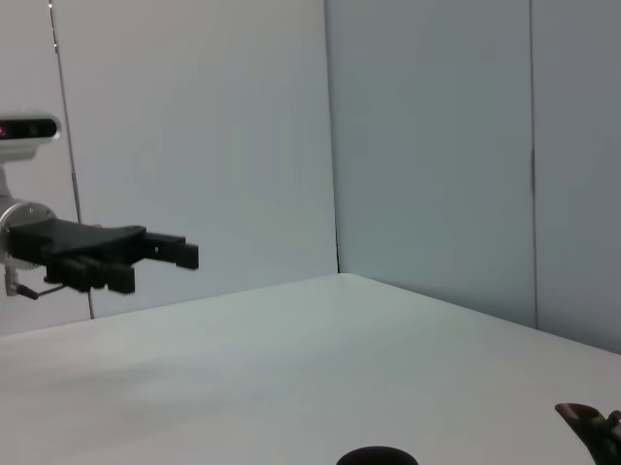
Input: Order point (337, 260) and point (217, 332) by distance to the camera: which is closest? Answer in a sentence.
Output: Between point (337, 260) and point (217, 332), the one closer to the camera is point (217, 332).
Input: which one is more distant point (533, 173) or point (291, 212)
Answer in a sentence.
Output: Comparing how far point (533, 173) and point (291, 212) are from the camera, the farther is point (291, 212).
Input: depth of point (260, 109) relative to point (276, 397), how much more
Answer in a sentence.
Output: The distance from the camera to point (260, 109) minus the distance to point (276, 397) comes out to 38 cm.
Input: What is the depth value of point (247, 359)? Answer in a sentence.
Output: The distance between the lens and point (247, 359) is 63 cm.
